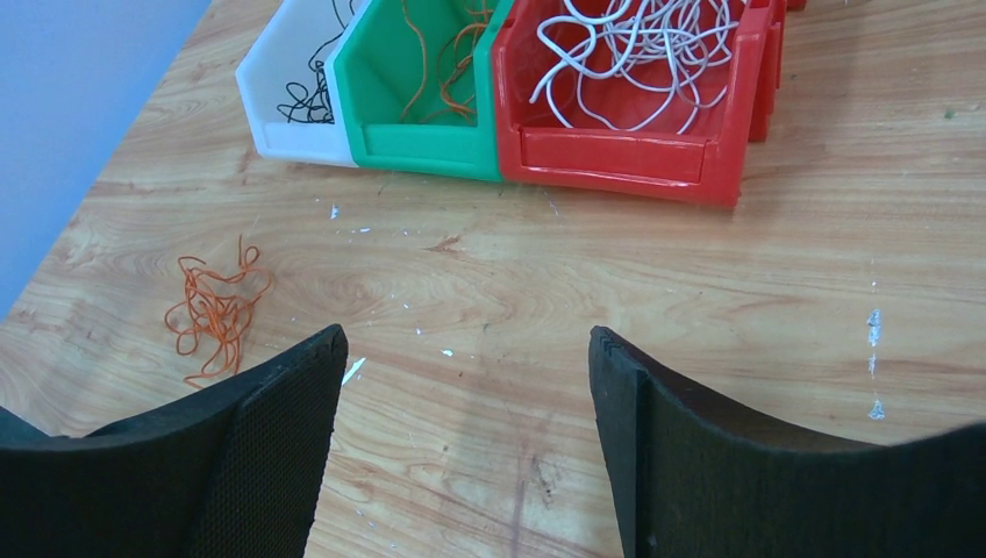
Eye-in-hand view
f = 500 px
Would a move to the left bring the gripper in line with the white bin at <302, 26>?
Yes

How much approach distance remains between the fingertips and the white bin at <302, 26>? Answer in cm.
33.6 cm

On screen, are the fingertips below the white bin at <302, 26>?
Yes

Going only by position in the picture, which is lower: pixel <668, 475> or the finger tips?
Pixel <668, 475>

